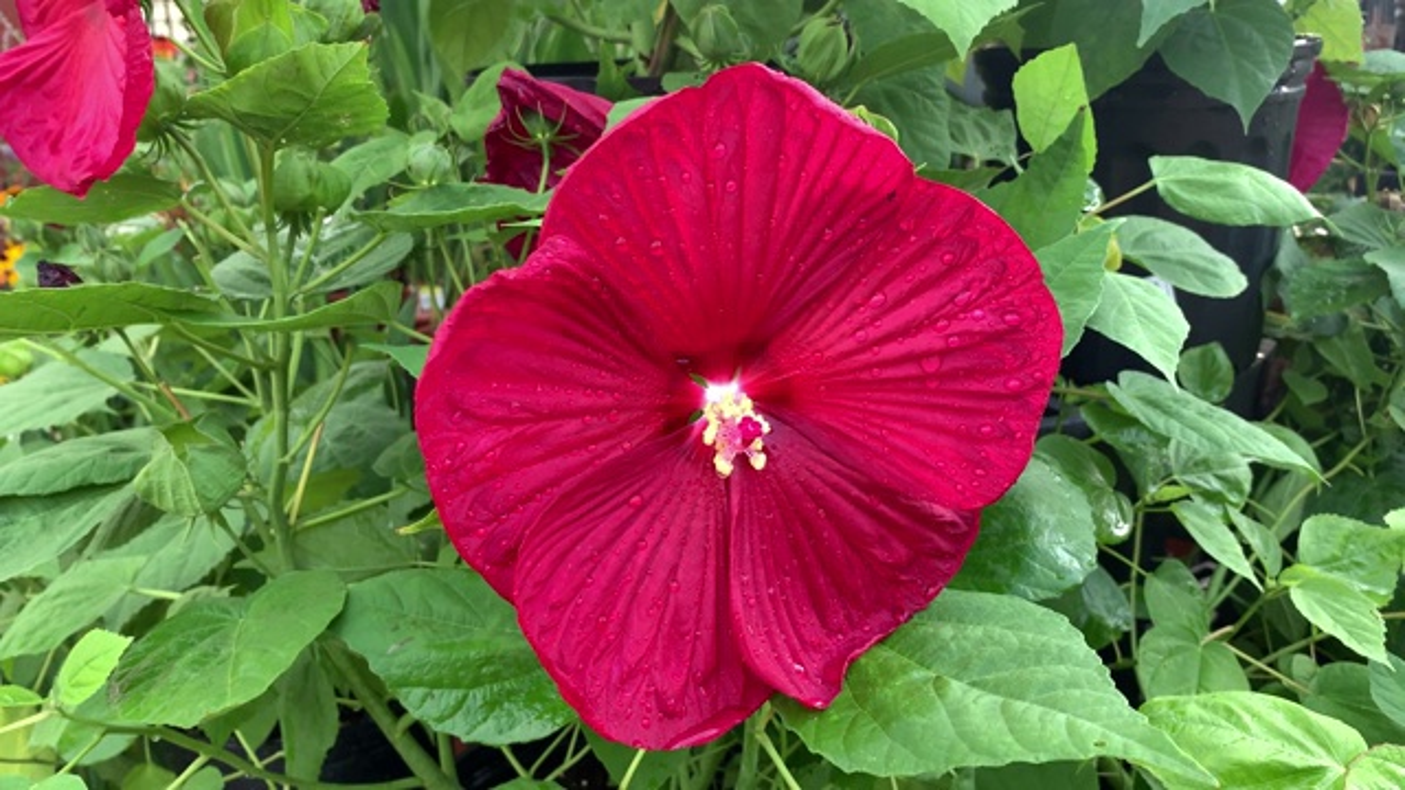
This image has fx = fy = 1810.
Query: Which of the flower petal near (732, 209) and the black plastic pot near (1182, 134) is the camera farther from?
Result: The black plastic pot.
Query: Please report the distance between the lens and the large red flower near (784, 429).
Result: 57 cm.
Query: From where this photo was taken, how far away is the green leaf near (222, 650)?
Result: 63 cm.
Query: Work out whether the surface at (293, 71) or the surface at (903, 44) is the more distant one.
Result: The surface at (903, 44).
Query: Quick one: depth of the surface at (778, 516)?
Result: 56 cm.
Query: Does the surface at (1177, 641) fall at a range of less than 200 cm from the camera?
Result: Yep.
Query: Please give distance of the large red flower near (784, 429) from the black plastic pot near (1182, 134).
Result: 40 cm.
